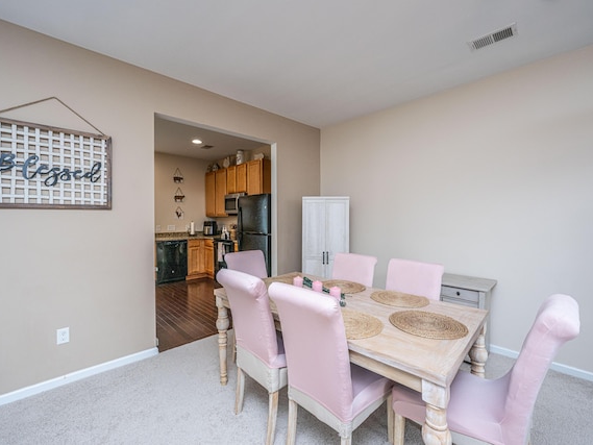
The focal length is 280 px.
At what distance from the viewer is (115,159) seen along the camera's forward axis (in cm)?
236

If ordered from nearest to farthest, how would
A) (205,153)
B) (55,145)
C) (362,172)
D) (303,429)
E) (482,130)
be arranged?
(303,429), (55,145), (482,130), (362,172), (205,153)

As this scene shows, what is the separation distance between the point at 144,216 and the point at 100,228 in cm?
36

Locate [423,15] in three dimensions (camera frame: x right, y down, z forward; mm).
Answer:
(855, -1402, 1914)

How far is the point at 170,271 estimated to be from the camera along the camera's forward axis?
17.2 ft

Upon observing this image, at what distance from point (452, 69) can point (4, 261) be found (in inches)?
156

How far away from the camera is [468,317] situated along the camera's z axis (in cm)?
165

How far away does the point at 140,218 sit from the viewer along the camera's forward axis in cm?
251

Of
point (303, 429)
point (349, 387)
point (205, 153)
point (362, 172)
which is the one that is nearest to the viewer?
point (349, 387)

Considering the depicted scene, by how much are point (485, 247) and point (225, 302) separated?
2579 millimetres

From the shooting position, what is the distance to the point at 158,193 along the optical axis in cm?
558

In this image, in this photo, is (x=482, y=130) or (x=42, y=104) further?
(x=482, y=130)

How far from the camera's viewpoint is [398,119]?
3461 mm

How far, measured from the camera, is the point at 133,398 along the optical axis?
197 cm

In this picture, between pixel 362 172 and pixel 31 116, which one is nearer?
pixel 31 116

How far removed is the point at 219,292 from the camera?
2.17 m

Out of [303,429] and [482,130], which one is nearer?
[303,429]

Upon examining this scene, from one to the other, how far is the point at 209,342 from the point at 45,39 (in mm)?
2947

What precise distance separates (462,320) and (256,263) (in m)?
1.81

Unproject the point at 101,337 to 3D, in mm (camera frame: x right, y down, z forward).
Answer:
(-1662, 976, 2297)

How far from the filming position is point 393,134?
138 inches

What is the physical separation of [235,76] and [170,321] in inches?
115

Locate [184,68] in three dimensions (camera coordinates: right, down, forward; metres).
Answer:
(-1.03, -1.42, 2.51)
